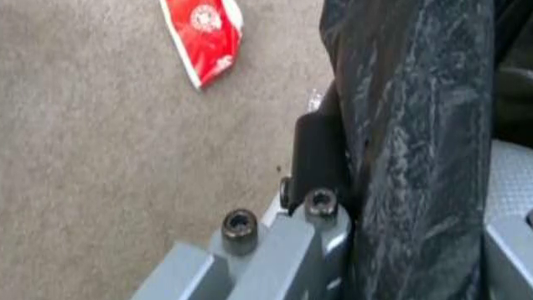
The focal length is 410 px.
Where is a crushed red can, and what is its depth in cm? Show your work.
Position in the image: (200, 13)
Endpoints: (172, 38), (239, 9)
Size in the image = √((239 - 172)² + (38 - 9)²) = 73 px
True size ≈ 9.9 cm
Distance = focal length × true size / size in the image = 410 × 9.9 / 73 = 55.6 cm
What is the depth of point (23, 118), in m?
0.47
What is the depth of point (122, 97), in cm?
52.3
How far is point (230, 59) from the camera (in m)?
0.57
